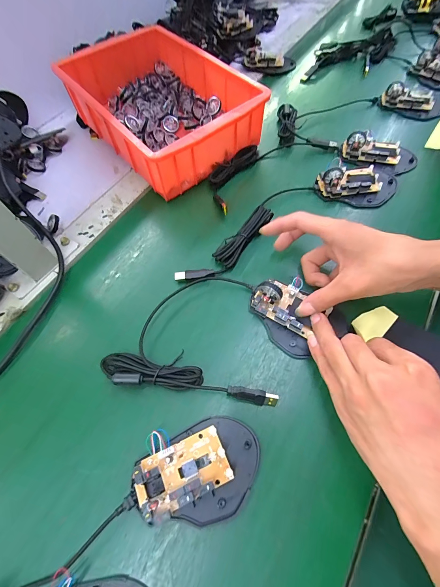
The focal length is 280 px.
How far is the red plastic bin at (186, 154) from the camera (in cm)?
43.7
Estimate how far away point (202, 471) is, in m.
0.227
